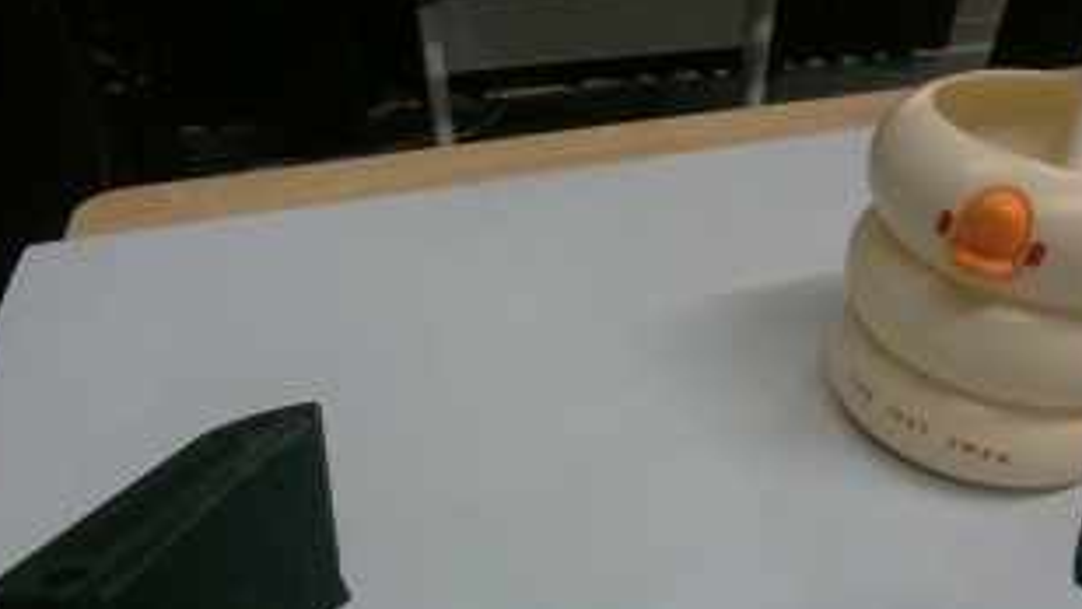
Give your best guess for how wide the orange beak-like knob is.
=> It measures about 1.6 centimetres.
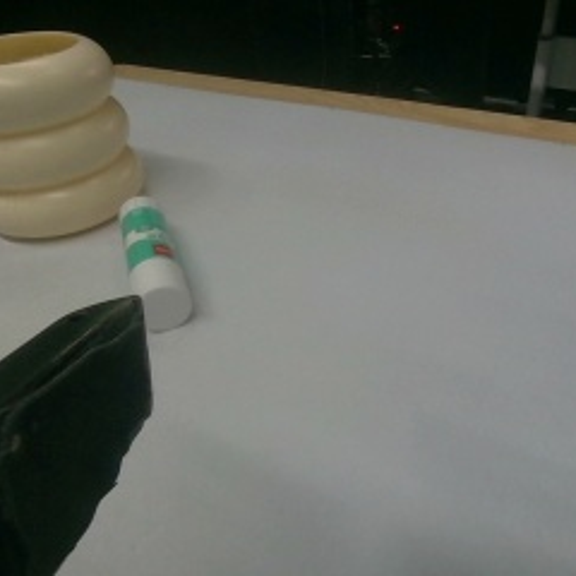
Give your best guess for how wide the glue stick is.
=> It measures about 2.1 centimetres.
